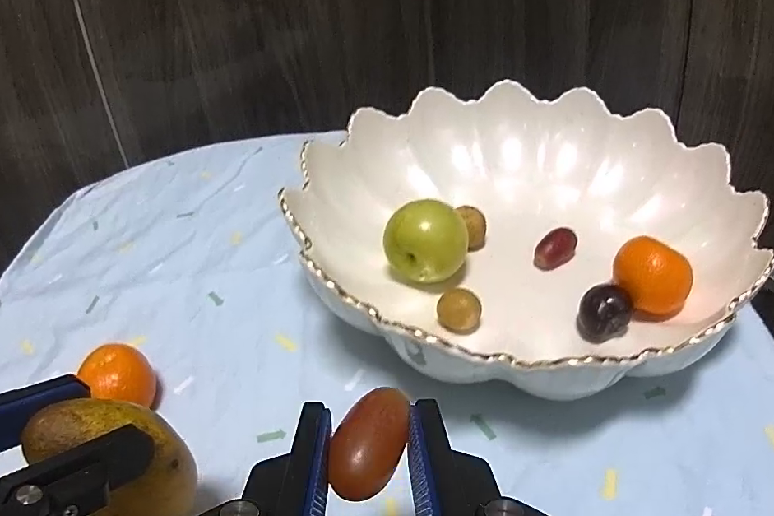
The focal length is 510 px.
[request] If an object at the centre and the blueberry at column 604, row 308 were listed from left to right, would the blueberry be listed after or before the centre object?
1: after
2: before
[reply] 1
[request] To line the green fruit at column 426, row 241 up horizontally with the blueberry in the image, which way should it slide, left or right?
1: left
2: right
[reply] 2
